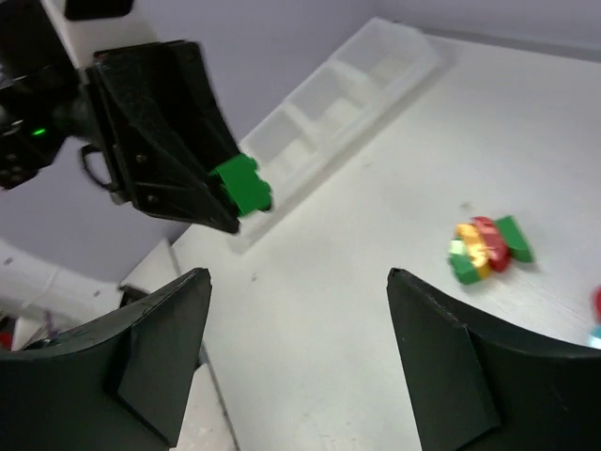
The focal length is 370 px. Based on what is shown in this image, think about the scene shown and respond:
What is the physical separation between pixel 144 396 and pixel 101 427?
0.018m

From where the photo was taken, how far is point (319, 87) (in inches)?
29.26

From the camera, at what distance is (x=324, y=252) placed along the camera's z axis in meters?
0.580

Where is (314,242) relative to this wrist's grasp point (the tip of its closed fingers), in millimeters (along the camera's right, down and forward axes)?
(27, 10, 453)

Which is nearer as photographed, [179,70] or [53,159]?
[179,70]

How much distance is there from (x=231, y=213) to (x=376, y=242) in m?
0.344

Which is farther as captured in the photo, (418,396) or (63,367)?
(418,396)

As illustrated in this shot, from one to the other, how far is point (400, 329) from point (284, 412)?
1.340 feet

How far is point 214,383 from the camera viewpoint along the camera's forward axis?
0.570 m

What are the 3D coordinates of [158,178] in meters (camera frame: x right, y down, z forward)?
(-0.090, -0.029, 0.239)

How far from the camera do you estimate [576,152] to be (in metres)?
0.433

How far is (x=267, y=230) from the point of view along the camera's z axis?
68.7cm

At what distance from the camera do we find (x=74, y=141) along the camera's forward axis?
71.2 cm

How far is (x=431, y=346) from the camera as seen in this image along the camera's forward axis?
0.325 feet

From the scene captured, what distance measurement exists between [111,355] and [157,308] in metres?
0.026

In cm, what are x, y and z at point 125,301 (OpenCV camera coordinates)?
(-27.1, 12.2, 58.0)

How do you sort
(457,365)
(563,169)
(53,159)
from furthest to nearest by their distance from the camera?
(563,169)
(53,159)
(457,365)

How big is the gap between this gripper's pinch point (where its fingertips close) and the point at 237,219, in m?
0.092

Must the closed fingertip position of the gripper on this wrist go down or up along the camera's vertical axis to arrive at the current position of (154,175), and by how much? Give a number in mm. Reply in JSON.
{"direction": "up", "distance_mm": 52}

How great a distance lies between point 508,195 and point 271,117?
46.2 cm

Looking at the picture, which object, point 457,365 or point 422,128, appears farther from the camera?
point 422,128

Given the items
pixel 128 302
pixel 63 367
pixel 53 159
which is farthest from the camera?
pixel 128 302

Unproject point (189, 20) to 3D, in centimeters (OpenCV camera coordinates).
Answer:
(-20.4, -38.5, 69.3)

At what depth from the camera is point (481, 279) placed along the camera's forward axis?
0.419 m

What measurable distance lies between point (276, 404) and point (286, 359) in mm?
59

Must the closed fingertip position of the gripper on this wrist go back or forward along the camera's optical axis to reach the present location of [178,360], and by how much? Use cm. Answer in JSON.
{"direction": "back", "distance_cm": 3.6}

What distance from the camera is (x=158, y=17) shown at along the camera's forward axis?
0.669 meters
